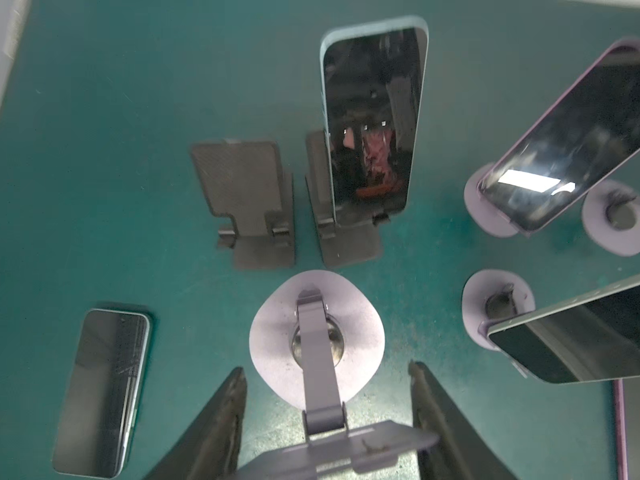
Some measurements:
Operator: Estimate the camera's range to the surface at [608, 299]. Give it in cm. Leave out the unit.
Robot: 17.4
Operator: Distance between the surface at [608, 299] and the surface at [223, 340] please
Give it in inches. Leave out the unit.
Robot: 12.8
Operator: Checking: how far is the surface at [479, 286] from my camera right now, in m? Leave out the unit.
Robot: 0.309
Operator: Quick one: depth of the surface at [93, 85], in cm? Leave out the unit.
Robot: 34.3
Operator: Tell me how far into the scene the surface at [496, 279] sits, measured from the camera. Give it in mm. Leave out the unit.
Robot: 310
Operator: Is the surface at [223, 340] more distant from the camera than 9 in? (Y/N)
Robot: Y
